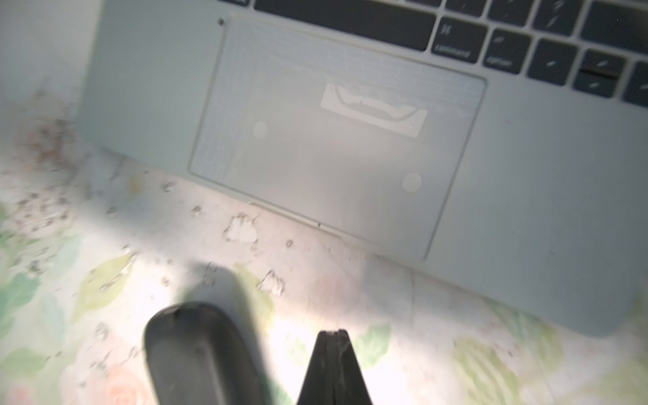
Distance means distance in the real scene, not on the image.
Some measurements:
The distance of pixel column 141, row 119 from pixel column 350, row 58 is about 135 millimeters.
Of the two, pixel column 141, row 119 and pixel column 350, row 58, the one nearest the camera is pixel column 350, row 58.
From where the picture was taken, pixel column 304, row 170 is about 129 millimeters away.
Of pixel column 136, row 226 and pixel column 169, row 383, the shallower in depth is pixel column 169, row 383.
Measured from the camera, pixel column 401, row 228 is 121 millimeters away.
